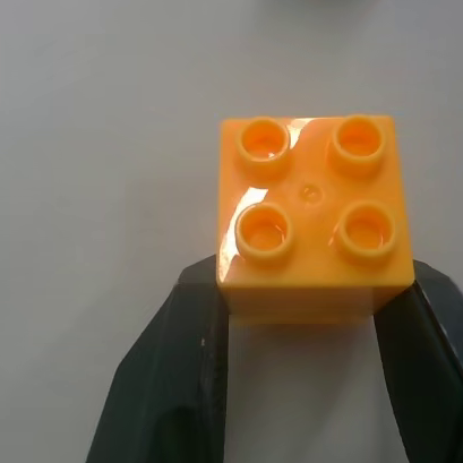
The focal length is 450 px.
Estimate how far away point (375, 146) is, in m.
0.083
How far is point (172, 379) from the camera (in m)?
0.063
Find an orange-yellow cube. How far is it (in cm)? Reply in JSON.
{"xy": [314, 243], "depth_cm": 7.9}
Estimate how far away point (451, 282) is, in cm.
7.7
